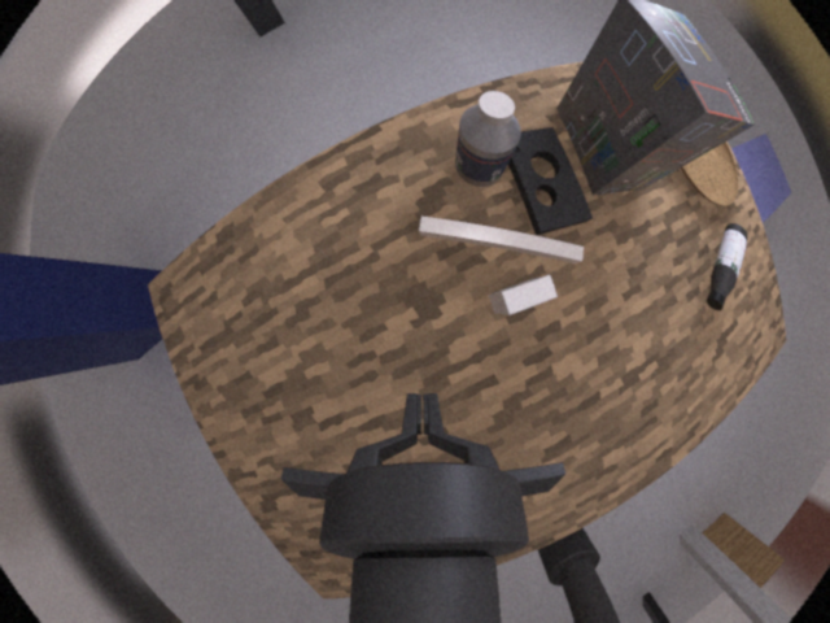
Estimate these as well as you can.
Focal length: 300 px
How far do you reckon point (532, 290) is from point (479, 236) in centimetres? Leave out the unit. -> 8.6
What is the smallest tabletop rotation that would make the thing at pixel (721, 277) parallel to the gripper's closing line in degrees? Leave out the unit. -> 52
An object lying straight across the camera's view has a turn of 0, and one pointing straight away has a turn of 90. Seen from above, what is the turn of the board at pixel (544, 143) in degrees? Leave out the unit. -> 73
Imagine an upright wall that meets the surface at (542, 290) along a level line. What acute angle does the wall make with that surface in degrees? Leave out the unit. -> 90
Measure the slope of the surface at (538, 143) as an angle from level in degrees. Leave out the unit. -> 0
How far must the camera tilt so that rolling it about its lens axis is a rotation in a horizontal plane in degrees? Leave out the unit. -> 4
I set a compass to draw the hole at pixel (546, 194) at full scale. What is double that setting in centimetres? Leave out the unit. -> 2.6
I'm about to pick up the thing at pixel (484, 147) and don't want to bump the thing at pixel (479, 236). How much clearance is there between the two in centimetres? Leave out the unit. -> 5.3
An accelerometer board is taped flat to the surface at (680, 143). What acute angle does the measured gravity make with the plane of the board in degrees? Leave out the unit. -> 0
